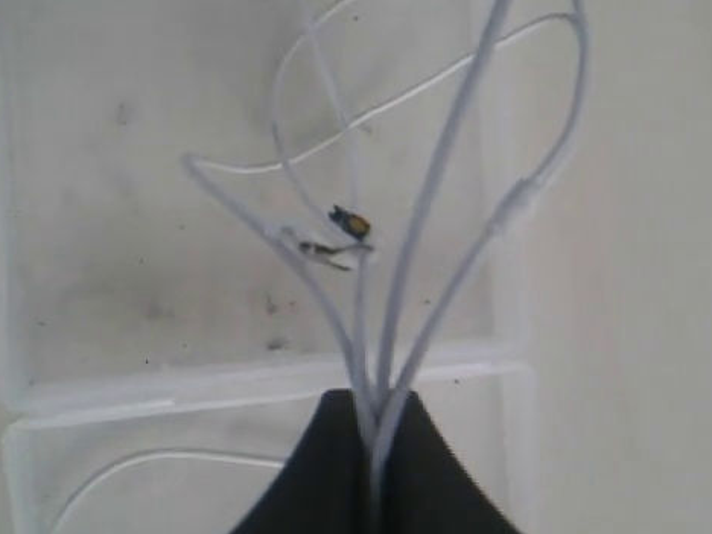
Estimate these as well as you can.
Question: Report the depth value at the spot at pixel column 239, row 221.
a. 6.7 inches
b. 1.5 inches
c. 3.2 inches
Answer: a

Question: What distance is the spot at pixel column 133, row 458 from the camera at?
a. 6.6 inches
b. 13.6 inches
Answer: a

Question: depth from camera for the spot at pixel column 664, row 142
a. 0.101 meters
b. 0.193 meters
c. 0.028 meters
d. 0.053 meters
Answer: b

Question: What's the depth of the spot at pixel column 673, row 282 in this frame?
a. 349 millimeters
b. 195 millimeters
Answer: b

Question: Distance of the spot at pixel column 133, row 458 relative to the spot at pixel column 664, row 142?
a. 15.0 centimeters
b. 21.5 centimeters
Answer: a

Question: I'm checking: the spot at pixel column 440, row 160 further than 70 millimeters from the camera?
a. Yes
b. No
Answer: a

